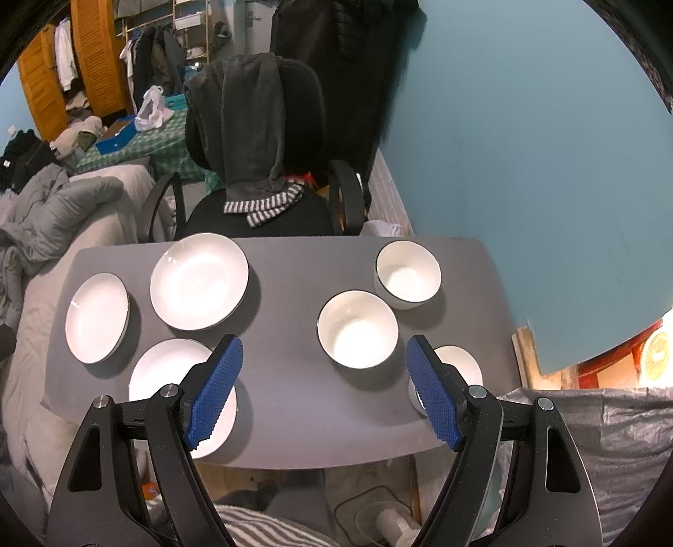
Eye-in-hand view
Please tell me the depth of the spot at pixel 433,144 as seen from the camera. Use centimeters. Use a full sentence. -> From the viewpoint of this photo, the spot at pixel 433,144 is 66 cm away.
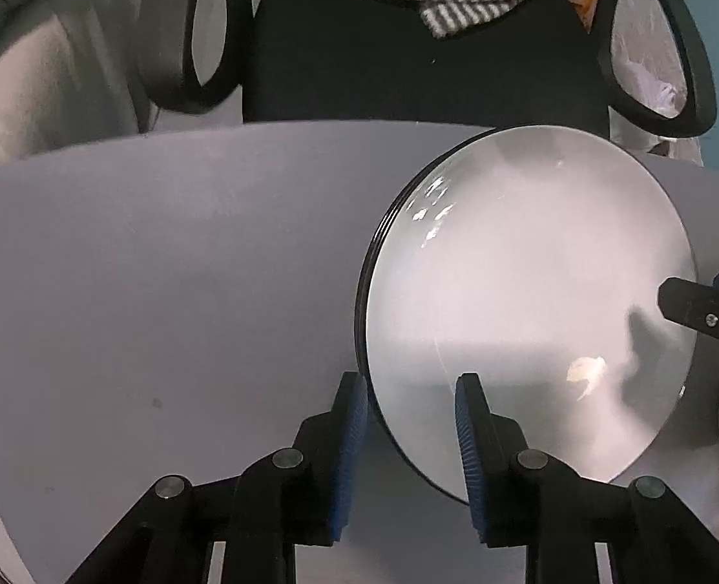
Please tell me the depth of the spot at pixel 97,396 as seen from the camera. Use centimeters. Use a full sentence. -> From the viewpoint of this photo, the spot at pixel 97,396 is 18 cm away.
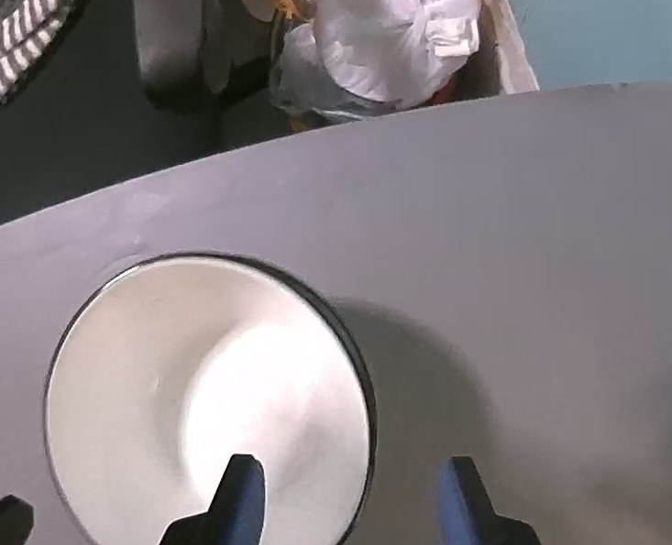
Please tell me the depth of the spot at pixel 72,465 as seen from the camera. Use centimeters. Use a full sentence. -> From the viewpoint of this photo, the spot at pixel 72,465 is 17 cm away.
